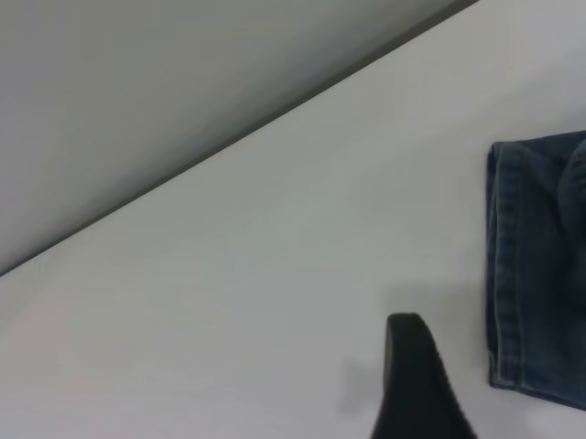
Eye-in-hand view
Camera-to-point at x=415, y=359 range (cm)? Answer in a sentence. The z-distance from the camera to the point at x=415, y=359 is 10.3 cm.
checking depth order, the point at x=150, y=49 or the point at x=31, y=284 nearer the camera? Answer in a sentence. Between the point at x=150, y=49 and the point at x=31, y=284, the one more in the foreground is the point at x=150, y=49.
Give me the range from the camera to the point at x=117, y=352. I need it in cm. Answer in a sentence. The z-distance from the camera to the point at x=117, y=352 is 49.8 cm.
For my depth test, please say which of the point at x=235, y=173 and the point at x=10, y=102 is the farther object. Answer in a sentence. Of the two, the point at x=235, y=173 and the point at x=10, y=102, the farther is the point at x=235, y=173.
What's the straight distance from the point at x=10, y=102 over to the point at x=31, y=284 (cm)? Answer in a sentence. The point at x=31, y=284 lies at a distance from the point at x=10, y=102 of about 20.8 cm.
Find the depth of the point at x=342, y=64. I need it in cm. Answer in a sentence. Relative to the camera, the point at x=342, y=64 sits at a depth of 57.9 cm.
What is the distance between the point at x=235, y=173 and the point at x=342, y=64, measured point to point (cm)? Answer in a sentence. Between the point at x=235, y=173 and the point at x=342, y=64, the distance is 16.6 cm.
